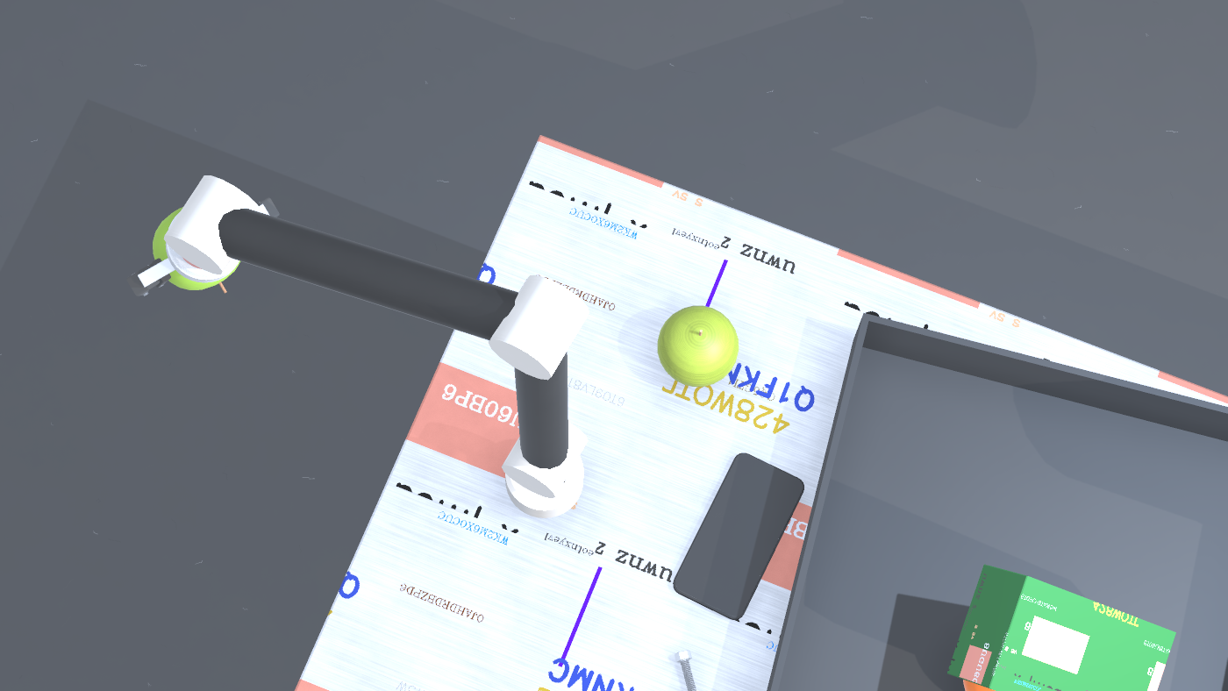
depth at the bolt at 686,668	2.21 m.
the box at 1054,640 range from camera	2.09 m.
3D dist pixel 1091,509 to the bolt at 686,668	0.39 m.
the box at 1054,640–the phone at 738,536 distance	0.31 m.
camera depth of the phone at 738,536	2.24 m.
